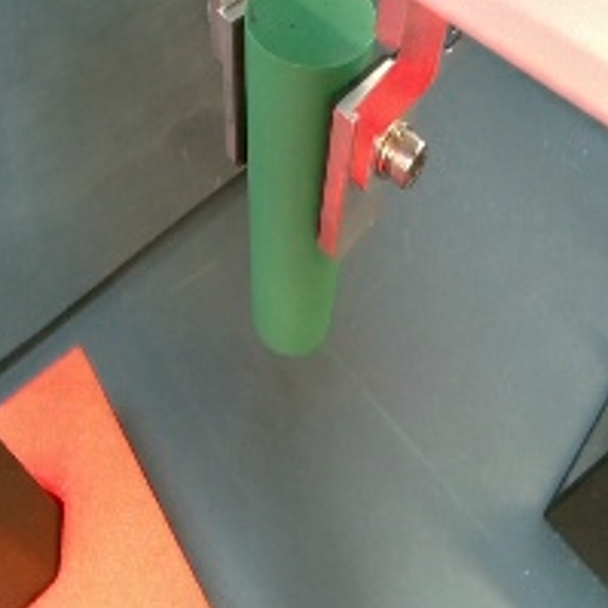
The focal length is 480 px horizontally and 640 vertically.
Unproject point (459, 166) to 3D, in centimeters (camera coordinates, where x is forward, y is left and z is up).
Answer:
(31.4, -10.0, 6.7)

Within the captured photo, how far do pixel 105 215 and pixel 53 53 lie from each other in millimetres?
66

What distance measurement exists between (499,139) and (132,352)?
0.841 feet

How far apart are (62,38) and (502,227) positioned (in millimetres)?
257

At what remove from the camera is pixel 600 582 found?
210 mm

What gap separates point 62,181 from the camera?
0.235m

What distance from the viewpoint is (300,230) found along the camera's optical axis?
15.7cm

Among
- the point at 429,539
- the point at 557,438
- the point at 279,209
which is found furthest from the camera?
the point at 557,438

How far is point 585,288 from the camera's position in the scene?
27.6 centimetres

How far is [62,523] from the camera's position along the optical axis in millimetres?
156

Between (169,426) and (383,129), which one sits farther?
(169,426)

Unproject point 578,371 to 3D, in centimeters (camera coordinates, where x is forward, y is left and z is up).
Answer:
(25.3, -13.8, -2.5)

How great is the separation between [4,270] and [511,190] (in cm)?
29.1

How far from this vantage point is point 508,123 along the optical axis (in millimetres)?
335

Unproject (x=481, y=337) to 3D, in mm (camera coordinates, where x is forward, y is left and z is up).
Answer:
(258, -92, -13)

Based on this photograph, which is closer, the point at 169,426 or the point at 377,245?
the point at 169,426

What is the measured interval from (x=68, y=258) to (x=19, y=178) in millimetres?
37

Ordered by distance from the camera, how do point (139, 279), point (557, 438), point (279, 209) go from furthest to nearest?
point (139, 279) → point (557, 438) → point (279, 209)

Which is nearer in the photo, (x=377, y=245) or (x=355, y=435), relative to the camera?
(x=355, y=435)

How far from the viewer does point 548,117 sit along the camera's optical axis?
1.112 feet

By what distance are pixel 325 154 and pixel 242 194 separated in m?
0.162

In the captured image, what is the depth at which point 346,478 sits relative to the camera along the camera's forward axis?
0.221 m

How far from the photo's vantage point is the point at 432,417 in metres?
0.237
